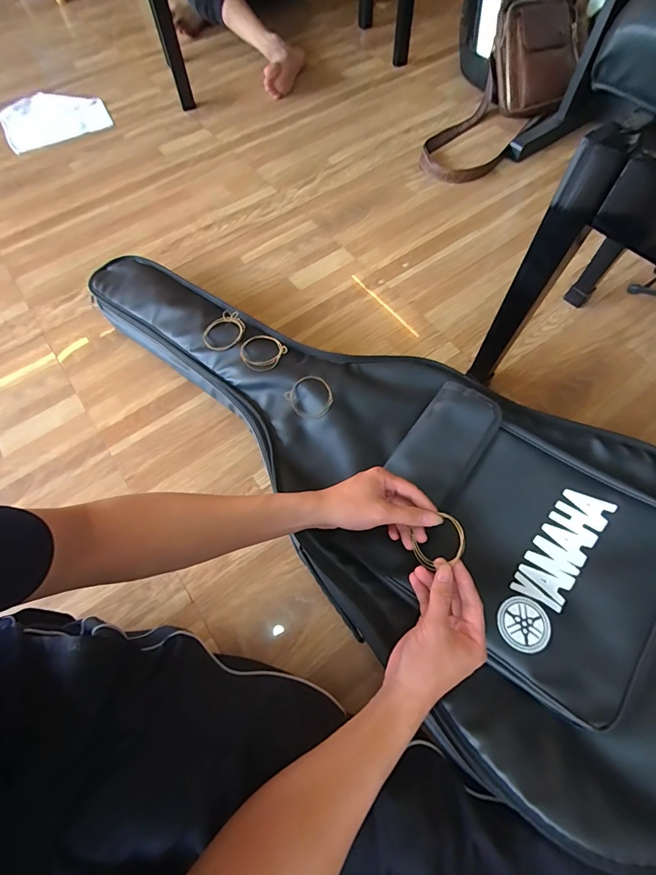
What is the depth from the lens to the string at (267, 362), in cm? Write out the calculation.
Opposite edges: (239, 352), (287, 352)
Physical span across the line of sight: about 7.0 cm
Span in pixels = 287 - 239 = 48 px
Focal length: about 400 px
Distance from the camera = focal length * physical span / span in pixels = 400 * 7.0 / 48 = 58.3 cm
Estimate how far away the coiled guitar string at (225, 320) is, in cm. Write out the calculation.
Opposite edges: (207, 348), (240, 318)
Physical span across the line of sight: about 6.9 cm
Span in pixels = sqrt((240 - 207)^2 + (348 - 318)^2) = 45 px
Distance from the camera = focal length * physical span / span in pixels = 400 * 6.9 / 45 = 61.3 cm
